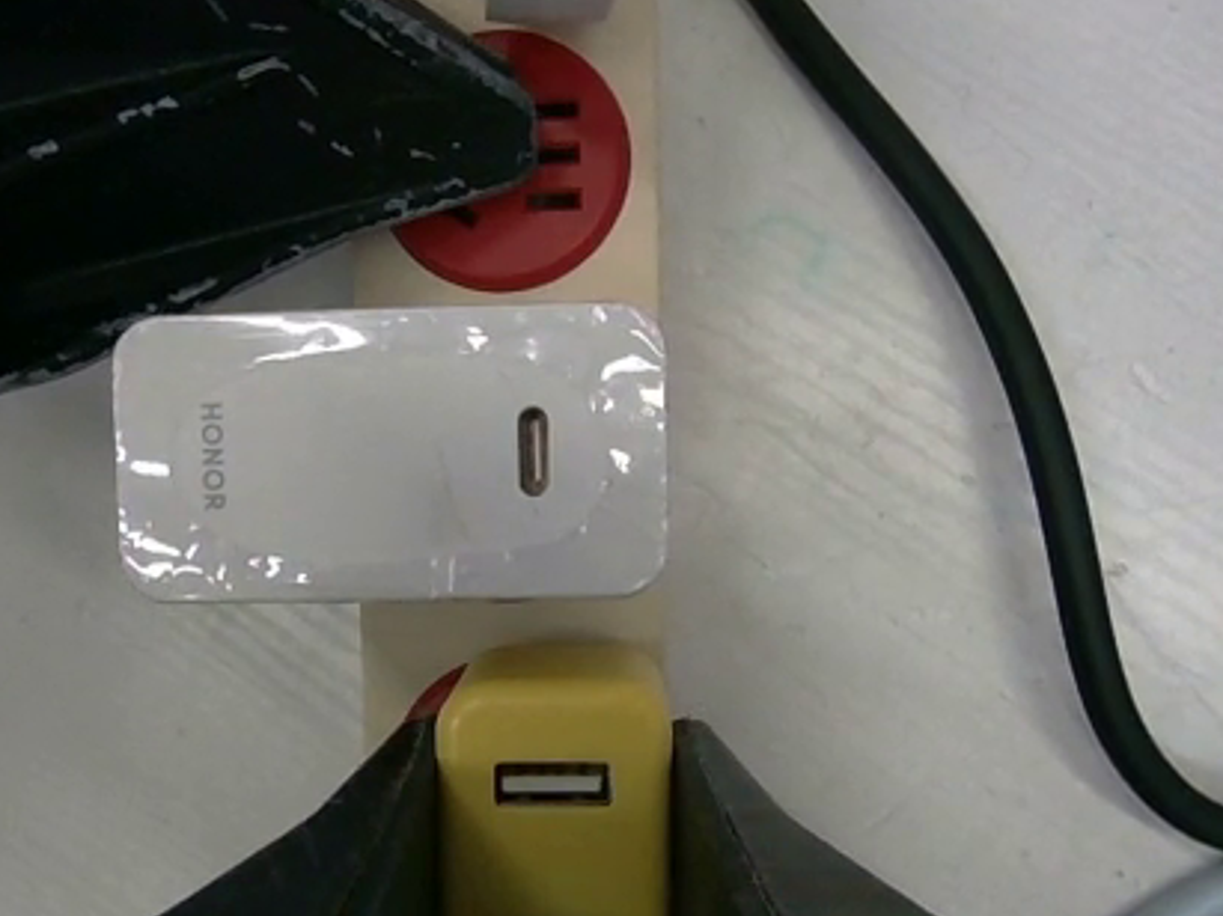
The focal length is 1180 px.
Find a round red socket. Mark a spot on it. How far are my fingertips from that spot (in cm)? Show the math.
Where the fingertips would meet: at (557, 751), depth ≈ 14.9 cm
Round red socket: at (516, 242), depth ≈ 16.1 cm
Ahead = object depth - fingertip depth = 16.1 - 14.9 = 1.2 cm
Right of the fingertips ≈ -0.6 cm
Down from the fingertips ≈ -6.9 cm
Total distance = sqrt(ahead^2 + right^2 + down^2) = sqrt(1.2^2 + (-0.6)^2 + (-6.9)^2) = 7.0 cm
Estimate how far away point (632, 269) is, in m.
0.164
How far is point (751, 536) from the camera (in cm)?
19.4
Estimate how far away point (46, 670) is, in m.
0.211
